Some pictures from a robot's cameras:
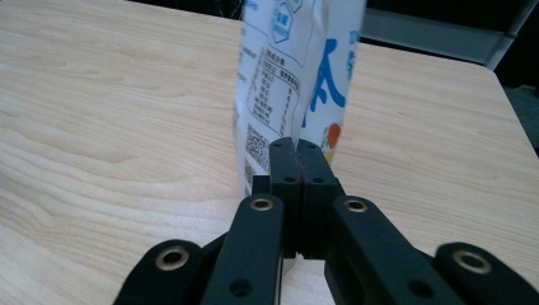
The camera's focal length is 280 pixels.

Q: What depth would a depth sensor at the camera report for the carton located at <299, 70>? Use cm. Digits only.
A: 10.2
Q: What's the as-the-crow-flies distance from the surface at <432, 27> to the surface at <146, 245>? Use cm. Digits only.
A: 155.2
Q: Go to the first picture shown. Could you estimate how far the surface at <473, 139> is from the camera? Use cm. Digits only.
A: 25.9
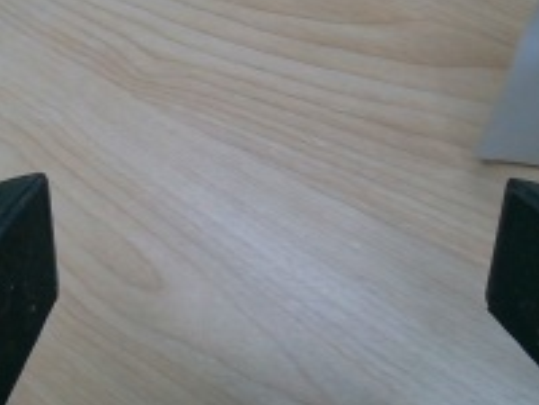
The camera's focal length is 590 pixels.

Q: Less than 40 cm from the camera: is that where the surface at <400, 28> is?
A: yes
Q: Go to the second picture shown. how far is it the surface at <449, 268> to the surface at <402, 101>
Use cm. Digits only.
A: 5.9
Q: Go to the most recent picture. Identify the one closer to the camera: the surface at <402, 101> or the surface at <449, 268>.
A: surface at <449, 268>
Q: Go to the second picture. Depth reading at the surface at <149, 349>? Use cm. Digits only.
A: 13.4
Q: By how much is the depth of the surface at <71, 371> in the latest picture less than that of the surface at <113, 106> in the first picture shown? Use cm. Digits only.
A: 14.3
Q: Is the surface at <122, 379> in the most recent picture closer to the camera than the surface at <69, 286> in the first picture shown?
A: yes
